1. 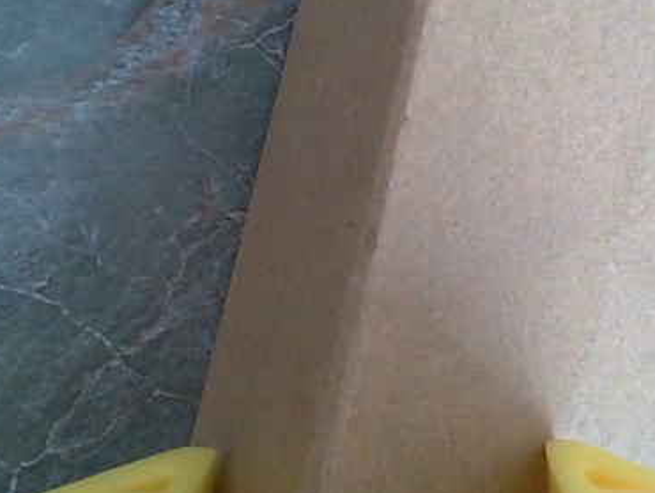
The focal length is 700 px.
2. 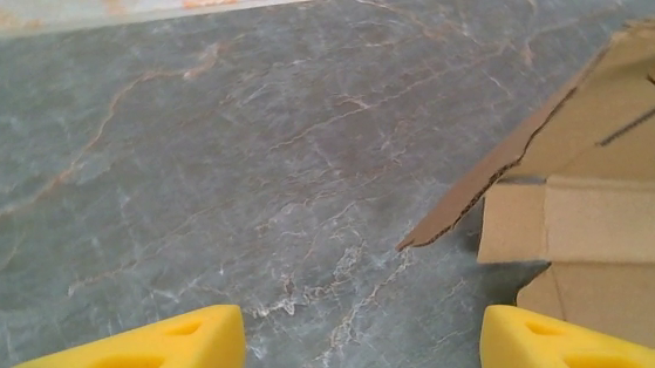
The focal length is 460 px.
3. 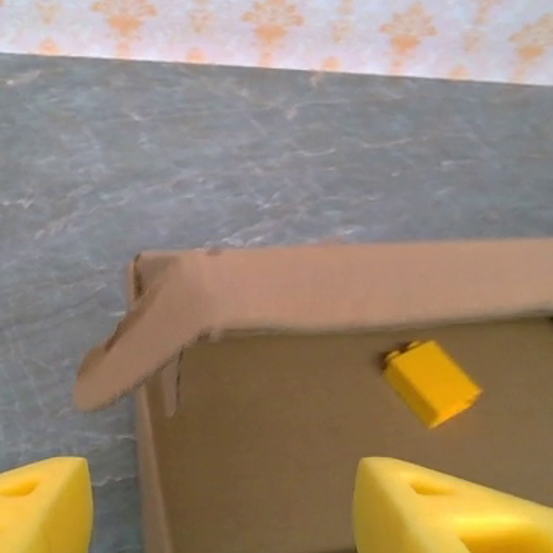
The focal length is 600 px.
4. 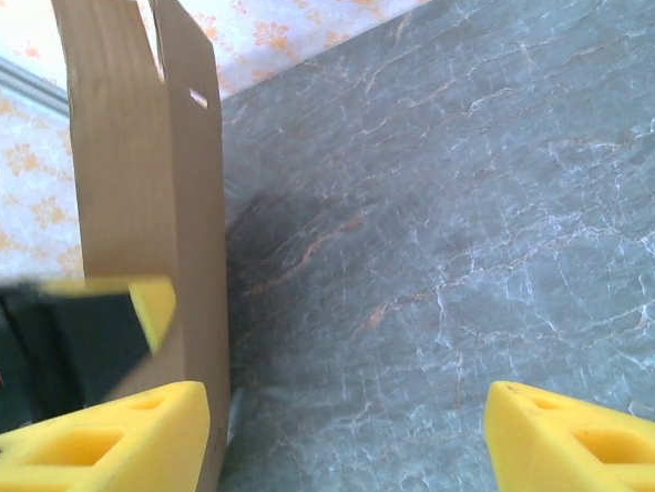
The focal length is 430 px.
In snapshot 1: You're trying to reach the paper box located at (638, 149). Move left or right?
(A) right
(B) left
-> A
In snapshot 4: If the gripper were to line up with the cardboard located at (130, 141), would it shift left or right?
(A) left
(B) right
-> A
